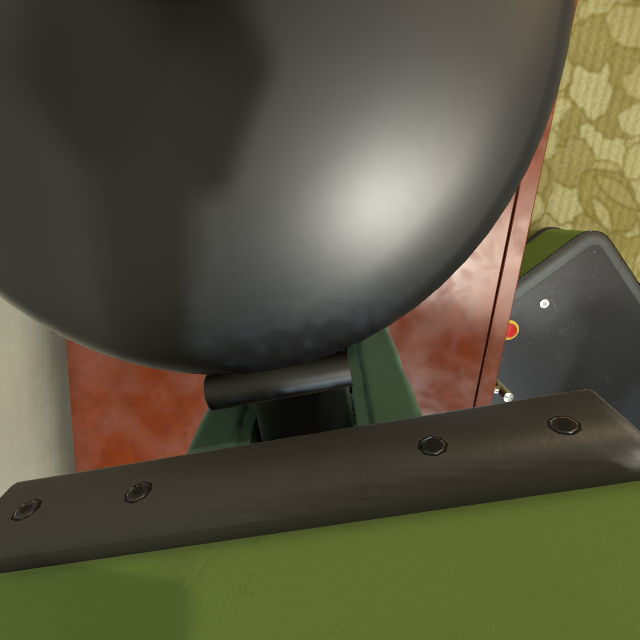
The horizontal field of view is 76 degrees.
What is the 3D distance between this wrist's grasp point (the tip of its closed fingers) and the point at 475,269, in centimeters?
26.4

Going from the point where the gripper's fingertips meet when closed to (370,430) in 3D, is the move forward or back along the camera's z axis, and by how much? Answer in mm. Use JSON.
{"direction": "back", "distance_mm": 113}

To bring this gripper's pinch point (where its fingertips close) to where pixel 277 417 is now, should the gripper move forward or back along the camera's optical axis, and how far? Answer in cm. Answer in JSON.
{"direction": "back", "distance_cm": 9.3}

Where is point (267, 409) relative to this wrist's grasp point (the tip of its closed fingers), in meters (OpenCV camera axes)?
(-0.011, 0.018, -0.092)

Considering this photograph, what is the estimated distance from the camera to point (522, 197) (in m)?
0.379

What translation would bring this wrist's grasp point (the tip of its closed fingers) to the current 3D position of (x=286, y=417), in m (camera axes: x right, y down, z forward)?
(-0.006, 0.020, -0.094)

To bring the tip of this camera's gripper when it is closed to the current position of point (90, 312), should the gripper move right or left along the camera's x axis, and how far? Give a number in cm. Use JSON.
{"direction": "left", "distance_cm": 3.9}

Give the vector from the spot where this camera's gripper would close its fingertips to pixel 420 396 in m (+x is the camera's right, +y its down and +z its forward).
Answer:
(0.107, 0.078, 0.244)

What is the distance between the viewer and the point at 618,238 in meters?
1.157

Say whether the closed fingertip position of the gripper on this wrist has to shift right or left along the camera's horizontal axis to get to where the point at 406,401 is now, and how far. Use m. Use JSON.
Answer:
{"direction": "right", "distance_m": 0.022}

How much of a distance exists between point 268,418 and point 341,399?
0.018 m

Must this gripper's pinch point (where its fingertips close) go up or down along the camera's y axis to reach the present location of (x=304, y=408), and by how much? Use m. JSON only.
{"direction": "down", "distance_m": 0.018}

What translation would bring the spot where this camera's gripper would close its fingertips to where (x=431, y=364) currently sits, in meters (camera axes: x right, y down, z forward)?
(0.116, 0.044, 0.235)

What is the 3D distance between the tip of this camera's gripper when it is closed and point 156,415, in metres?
0.328

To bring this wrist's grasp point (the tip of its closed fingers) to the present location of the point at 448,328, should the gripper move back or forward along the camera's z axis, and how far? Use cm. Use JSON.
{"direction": "forward", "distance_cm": 22.5}

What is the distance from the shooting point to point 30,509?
0.234 feet

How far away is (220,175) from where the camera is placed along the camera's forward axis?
0.063 metres

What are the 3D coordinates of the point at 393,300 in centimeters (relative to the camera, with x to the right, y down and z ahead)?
(1.3, -0.3, 7.2)
